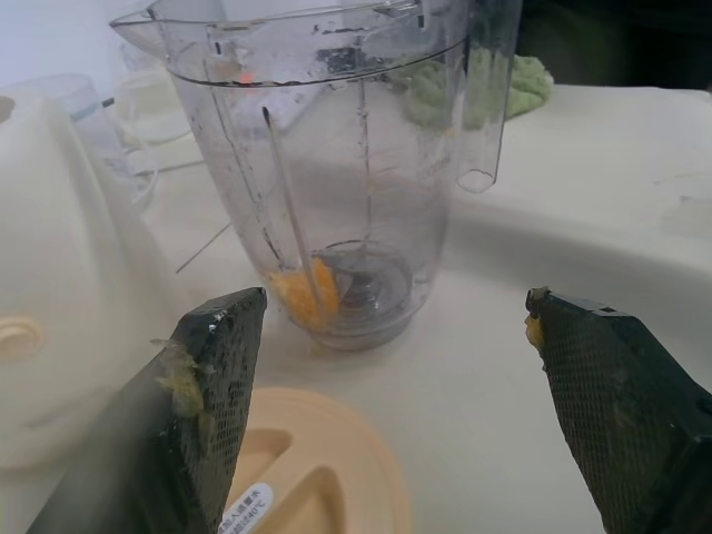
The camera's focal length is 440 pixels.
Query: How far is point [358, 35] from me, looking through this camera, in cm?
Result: 13.0 cm.
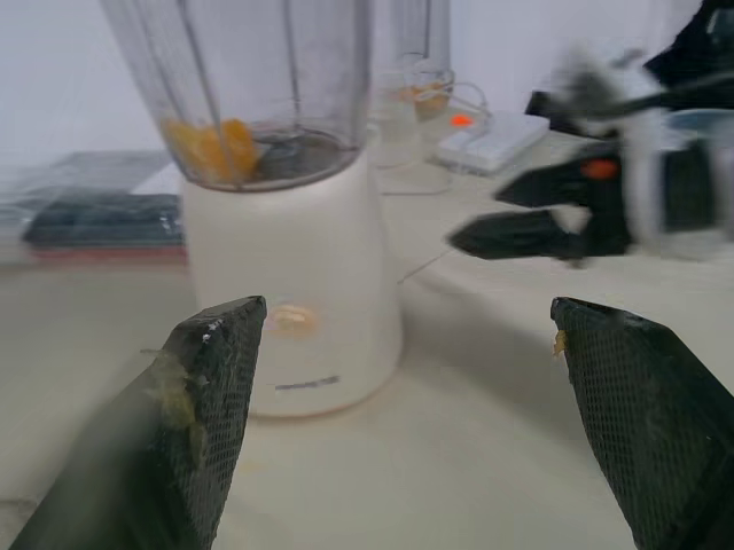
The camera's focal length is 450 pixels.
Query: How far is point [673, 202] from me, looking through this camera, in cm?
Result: 19.9 cm.
